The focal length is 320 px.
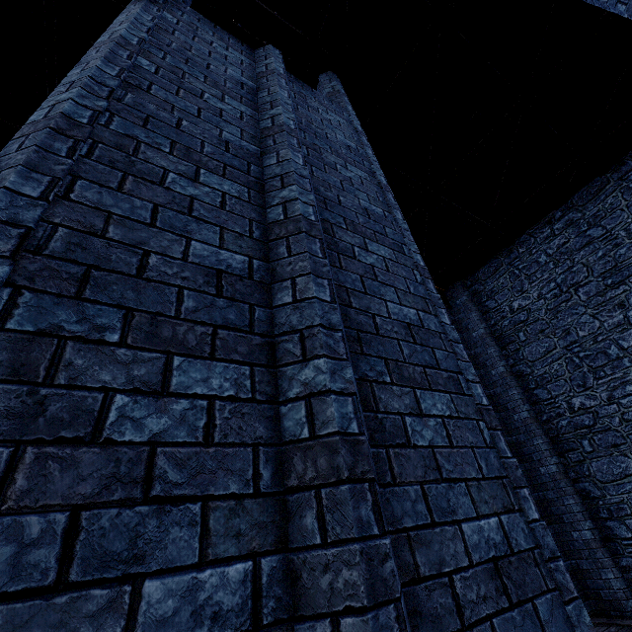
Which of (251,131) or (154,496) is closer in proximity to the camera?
(154,496)

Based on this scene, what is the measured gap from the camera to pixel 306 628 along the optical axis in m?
1.04

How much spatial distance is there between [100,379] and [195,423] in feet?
1.25

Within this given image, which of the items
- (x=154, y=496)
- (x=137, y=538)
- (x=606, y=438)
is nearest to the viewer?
(x=137, y=538)

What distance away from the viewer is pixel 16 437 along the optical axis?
96 cm

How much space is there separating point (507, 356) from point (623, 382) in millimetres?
2952

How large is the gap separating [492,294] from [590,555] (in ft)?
25.0

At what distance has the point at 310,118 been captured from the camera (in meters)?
4.10

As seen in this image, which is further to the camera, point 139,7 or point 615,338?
point 615,338

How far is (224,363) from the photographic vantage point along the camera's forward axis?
1.47 meters

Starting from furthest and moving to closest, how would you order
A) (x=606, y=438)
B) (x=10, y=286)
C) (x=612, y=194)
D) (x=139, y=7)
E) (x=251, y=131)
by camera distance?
(x=612, y=194)
(x=606, y=438)
(x=139, y=7)
(x=251, y=131)
(x=10, y=286)

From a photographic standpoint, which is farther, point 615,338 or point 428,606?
point 615,338

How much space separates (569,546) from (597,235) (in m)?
8.44

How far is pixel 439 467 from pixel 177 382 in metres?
1.50

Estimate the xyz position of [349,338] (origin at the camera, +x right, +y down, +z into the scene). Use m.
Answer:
(0.21, 0.14, 2.04)

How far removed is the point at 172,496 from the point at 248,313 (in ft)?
2.95

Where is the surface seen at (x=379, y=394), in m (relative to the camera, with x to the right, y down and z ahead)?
(0.38, 0.47, 1.89)

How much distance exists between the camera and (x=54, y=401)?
3.48ft

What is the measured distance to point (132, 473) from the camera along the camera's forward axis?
3.48 ft

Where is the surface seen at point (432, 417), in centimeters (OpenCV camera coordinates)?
(74, 65, 203)

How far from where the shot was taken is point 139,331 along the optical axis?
1.35 metres

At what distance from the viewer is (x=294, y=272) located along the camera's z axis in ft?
6.32

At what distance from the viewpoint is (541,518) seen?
2012 mm
